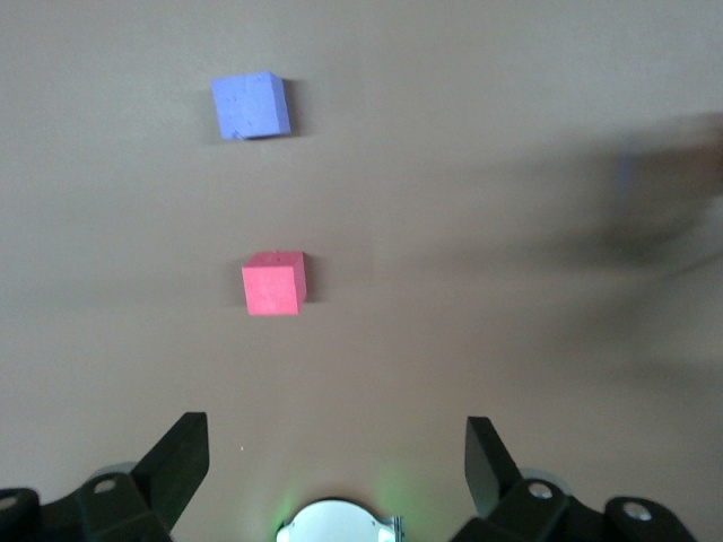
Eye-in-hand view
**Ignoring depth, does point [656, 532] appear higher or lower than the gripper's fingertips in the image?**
In the image, point [656, 532] appears lower than the gripper's fingertips.

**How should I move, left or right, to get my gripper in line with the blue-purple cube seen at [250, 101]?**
The answer is left.

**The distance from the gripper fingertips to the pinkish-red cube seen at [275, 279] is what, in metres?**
Approximately 0.355 m.

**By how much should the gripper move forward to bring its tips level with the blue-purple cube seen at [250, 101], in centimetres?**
Approximately 29.5 cm.

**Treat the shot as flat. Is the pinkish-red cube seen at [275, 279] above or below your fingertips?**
The pinkish-red cube seen at [275, 279] appears above the fingertips in the shot.

